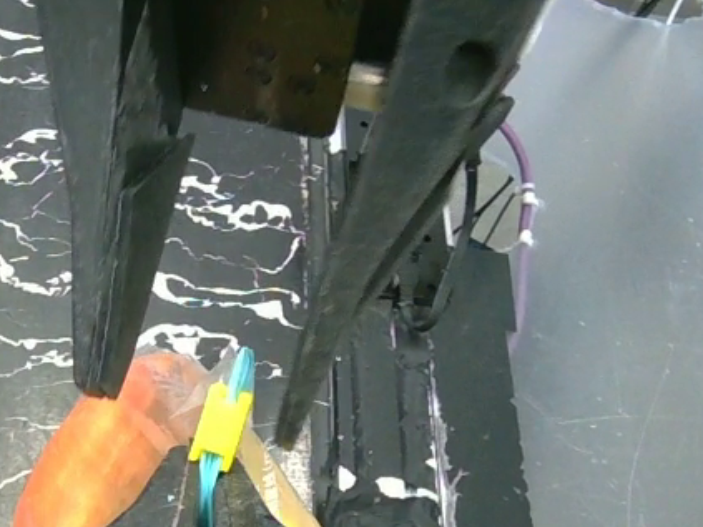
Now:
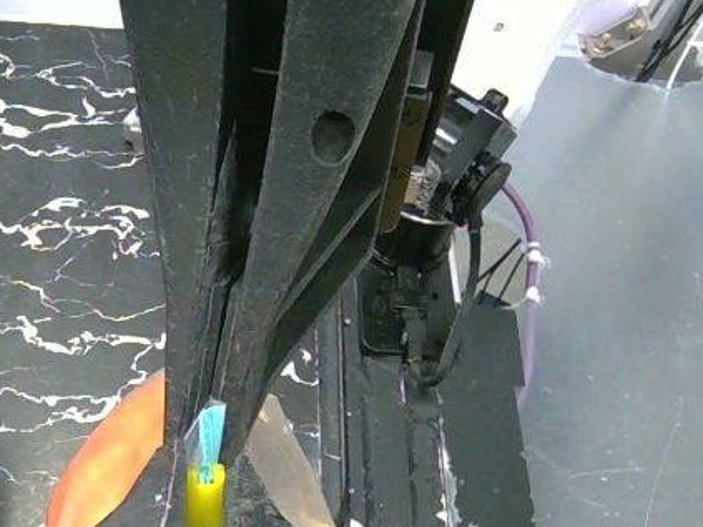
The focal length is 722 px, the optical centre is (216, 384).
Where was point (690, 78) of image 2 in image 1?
[691, 14]
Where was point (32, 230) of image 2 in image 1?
[6, 163]
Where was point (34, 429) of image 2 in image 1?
[12, 374]
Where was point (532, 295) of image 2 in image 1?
[526, 238]
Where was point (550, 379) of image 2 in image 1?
[542, 325]
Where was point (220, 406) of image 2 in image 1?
moved
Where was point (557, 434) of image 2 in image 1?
[548, 381]
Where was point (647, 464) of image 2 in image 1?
[636, 411]
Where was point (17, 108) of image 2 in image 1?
out of view
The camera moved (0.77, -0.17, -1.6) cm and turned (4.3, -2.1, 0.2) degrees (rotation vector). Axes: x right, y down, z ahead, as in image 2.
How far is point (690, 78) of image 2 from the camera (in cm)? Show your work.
Same point in image 1: (691, 14)
Lens distortion: too large to triangulate
Depth: about 67.0 cm
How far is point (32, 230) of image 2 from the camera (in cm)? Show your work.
Same point in image 1: (6, 163)
Lens distortion: small
With the camera's turn undone = (6, 163) rotated by (-4.3, 2.1, -0.2) degrees = (38, 224)
Disparity in x = 38 - 32 = 6 px, too small to triangulate
Depth: about 53.5 cm
